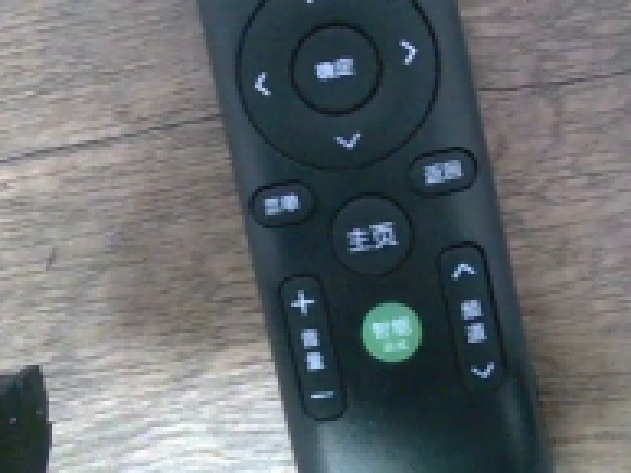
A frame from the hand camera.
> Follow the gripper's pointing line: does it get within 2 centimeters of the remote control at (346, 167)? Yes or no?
No.
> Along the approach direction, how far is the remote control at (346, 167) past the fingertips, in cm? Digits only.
1.6
